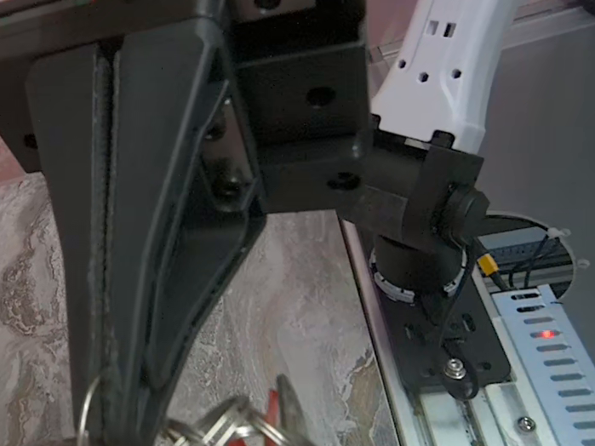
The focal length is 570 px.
[request] What's the camera depth reading for the spot at x=443, y=62? [inches] Answer in a sentence.
[reply] The distance from the camera to the spot at x=443, y=62 comes out to 16.7 inches.
[request] Answer this for the image: the spot at x=386, y=254 closer to the camera than the spot at x=309, y=71? Yes or no?
[reply] No
[request] If you stretched a string from the spot at x=443, y=62 straight to the spot at x=466, y=111, how long would it be? [inches] Answer in a sentence.
[reply] distance from the spot at x=443, y=62 to the spot at x=466, y=111 is roughly 1.3 inches
[request] Let me check the distance from the spot at x=60, y=101 to the spot at x=458, y=117. [inches] Answer in a sentence.
[reply] distance from the spot at x=60, y=101 to the spot at x=458, y=117 is roughly 13.3 inches
[request] distance camera the spot at x=340, y=258
[inches] Answer in a sentence.
[reply] The distance from the camera to the spot at x=340, y=258 is 22.7 inches.
[request] If I'm looking through this camera, how far away is the spot at x=60, y=101? [inches] Answer in a sentence.
[reply] In this image, the depth of the spot at x=60, y=101 is roughly 4.7 inches.
